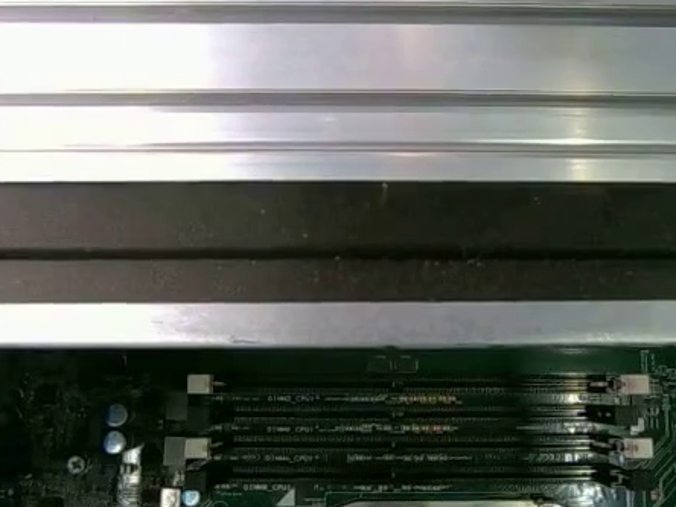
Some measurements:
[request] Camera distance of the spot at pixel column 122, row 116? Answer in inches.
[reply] about 10.3 inches
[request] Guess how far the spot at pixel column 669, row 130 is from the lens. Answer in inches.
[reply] about 9.8 inches
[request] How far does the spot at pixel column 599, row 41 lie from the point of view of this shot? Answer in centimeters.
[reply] about 25.8 centimeters
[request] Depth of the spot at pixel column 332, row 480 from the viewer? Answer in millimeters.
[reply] about 202 millimeters
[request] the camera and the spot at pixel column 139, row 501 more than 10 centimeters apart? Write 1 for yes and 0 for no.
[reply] 1
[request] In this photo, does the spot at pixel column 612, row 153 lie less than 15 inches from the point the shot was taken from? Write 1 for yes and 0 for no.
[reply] 1
